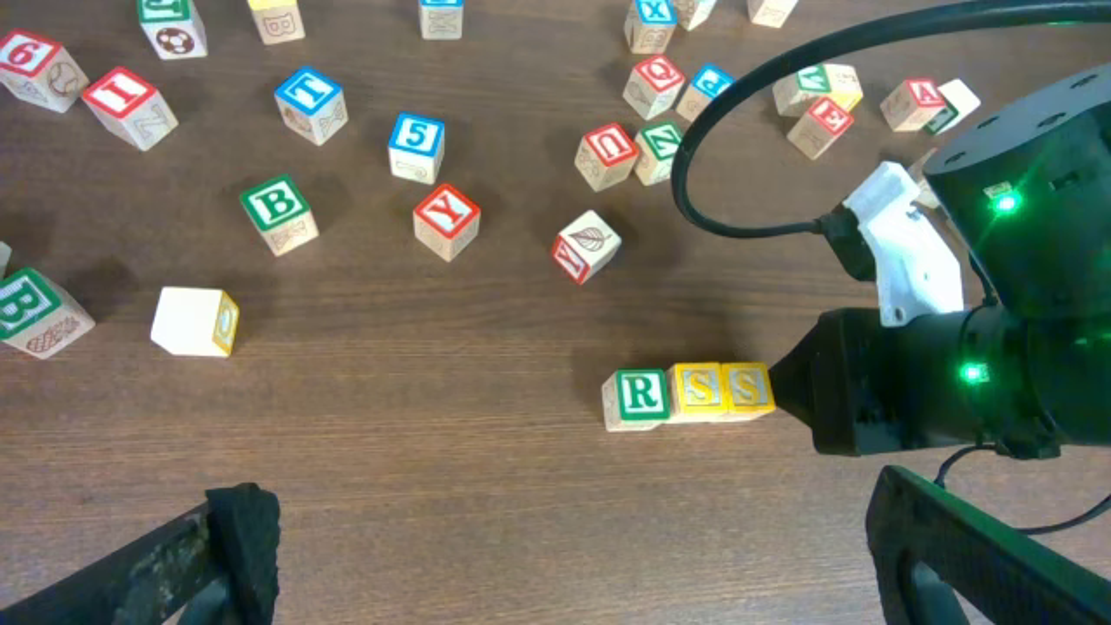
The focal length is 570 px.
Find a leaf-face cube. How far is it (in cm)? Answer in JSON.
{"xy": [587, 247], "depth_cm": 35.5}
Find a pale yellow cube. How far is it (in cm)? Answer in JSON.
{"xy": [193, 322], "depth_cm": 29.3}
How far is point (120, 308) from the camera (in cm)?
31.9
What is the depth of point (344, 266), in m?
0.353
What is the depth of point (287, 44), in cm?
41.0
